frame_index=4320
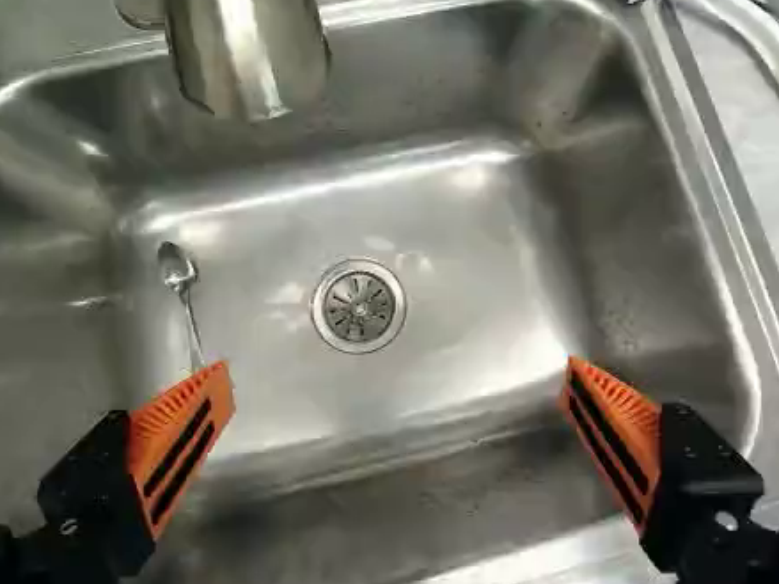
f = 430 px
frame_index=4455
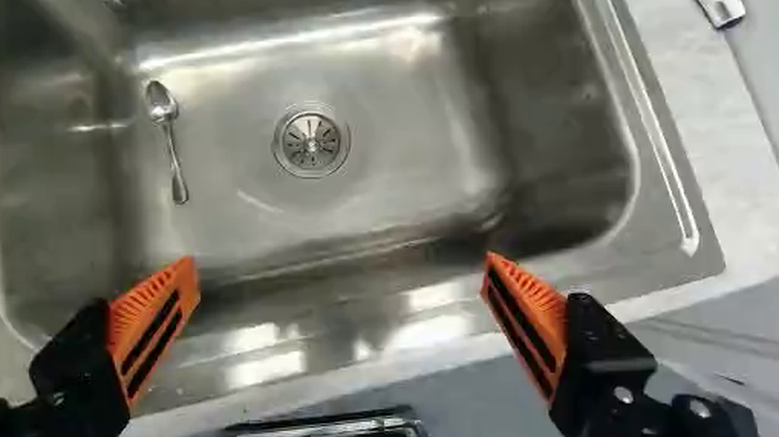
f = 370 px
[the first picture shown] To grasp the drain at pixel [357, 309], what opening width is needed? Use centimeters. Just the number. 11.3
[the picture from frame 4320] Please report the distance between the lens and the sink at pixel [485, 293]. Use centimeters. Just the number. 51.8
